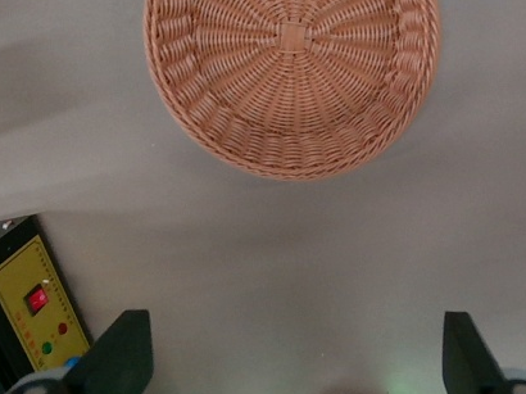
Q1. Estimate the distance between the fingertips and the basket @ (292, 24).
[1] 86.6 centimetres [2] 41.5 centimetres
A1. [2]

